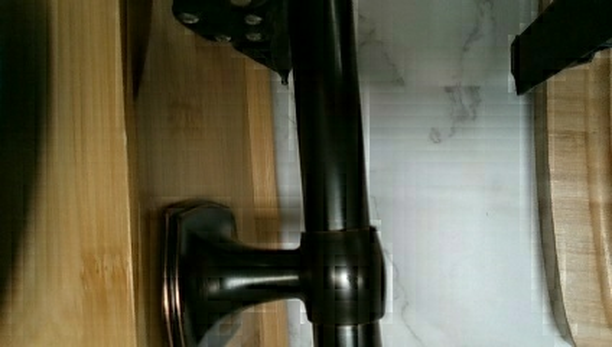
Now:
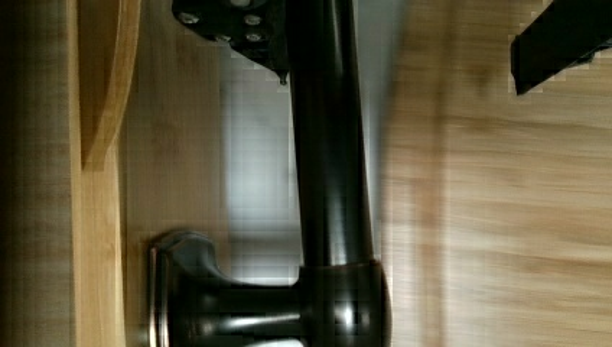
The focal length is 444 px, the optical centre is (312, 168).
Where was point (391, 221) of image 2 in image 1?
[553, 178]
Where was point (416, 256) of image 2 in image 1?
[581, 214]
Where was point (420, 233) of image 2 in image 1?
[585, 190]
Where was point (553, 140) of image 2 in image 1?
out of view
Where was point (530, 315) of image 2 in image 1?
out of view
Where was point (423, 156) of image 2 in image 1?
[587, 109]
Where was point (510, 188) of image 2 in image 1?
out of view
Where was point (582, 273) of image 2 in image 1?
out of view
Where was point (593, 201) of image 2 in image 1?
out of view
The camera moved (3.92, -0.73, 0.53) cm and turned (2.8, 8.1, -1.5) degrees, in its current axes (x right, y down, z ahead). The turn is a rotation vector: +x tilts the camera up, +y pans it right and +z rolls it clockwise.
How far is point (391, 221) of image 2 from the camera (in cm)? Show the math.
In image 1: (553, 178)
Lens distortion: small
With the camera's turn undone = (553, 178) rotated by (-2.8, -8.1, 1.5) degrees = (477, 204)
Parallax in x = 477 - 391 = 86 px
Pixels from centre = 477 - 312 = 165 px
Depth = (focal length × move right - pixels from centre × move ahead) / parallax = (444 × 3.92 - 165 × 0.53) / 86 = (1740.48 - 87.45) / 86 = 1653.03 / 86 = 19.2 cm
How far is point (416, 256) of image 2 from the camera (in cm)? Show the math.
In image 1: (581, 214)
Lens distortion: small
With the camera's turn undone = (581, 214) rotated by (-2.8, -8.1, 1.5) degrees = (501, 238)
Parallax in x = 501 - 416 = 85 px
Pixels from centre = 501 - 312 = 189 px
Depth = (focal length × move right - pixels from centre × move ahead) / parallax = (444 × 3.92 - 189 × 0.53) / 85 = (1740.48 - 100.17) / 85 = 1640.31 / 85 = 19.3 cm
